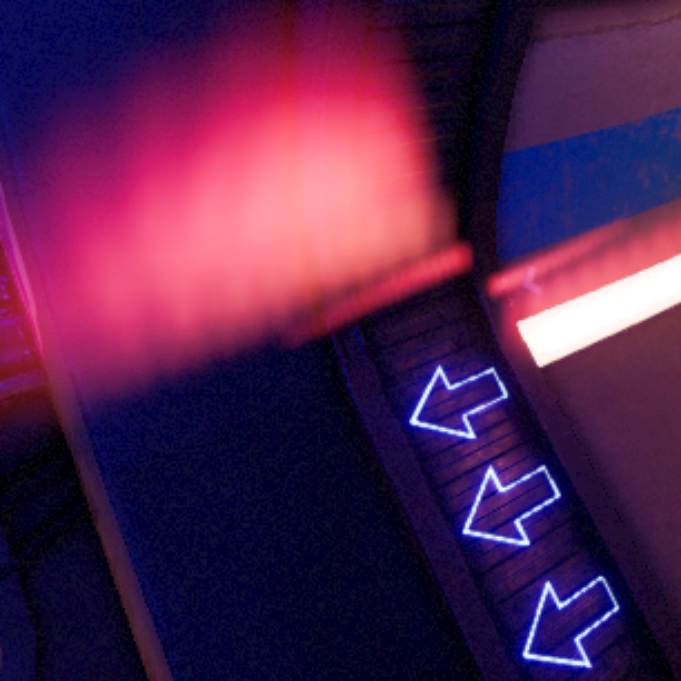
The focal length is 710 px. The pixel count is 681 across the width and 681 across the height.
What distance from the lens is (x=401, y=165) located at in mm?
8140

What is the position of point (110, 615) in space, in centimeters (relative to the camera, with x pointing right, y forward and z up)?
(-314, 1153, -386)

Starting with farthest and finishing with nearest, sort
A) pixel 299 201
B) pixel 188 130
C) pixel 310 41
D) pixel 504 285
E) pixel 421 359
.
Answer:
pixel 504 285 → pixel 421 359 → pixel 299 201 → pixel 188 130 → pixel 310 41

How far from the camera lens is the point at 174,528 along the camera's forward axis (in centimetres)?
770

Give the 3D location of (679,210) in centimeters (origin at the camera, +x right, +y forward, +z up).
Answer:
(563, 1086, 216)

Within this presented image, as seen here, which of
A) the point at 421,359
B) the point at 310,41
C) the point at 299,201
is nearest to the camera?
the point at 310,41

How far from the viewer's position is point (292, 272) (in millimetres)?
8326

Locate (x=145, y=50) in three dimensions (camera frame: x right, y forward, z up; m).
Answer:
(-1.65, 6.47, 2.57)

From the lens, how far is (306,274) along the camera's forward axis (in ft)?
27.6

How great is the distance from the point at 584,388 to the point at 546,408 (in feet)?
4.66

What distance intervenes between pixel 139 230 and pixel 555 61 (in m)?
5.29

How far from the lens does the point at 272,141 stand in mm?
7563

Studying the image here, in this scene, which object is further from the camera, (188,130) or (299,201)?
(299,201)

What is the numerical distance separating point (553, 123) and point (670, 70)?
222 centimetres

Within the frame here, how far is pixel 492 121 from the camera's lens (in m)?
8.01

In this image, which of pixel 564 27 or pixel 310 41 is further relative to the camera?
pixel 564 27

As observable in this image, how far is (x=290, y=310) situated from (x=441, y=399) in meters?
2.17

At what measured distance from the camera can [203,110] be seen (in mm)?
7067

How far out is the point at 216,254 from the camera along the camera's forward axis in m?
7.89

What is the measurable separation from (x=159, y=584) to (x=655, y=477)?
21.6ft

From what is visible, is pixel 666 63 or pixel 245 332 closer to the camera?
pixel 245 332

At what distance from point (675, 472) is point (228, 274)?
270 inches

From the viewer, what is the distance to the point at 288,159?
776 centimetres
